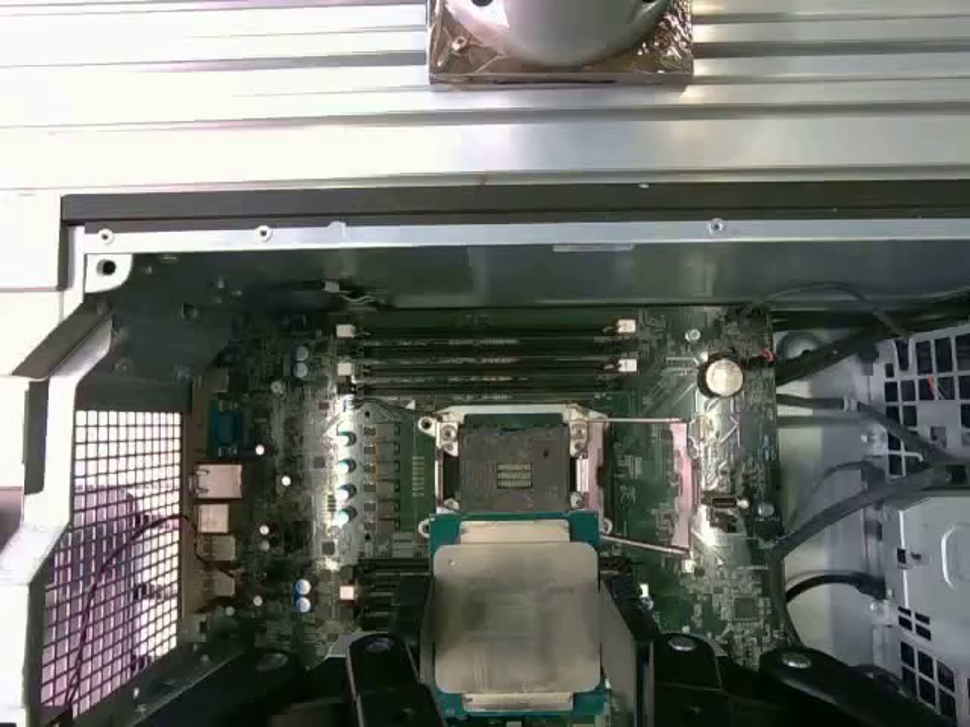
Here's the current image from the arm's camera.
open gripper how much for the coin battery?
Around 0.024 metres across.
How far into the scene is the cpu cover, counting from the camera?
Roughly 0.322 metres.
How far into the scene is the coin battery, counting from the camera?
Its depth is about 0.321 metres.
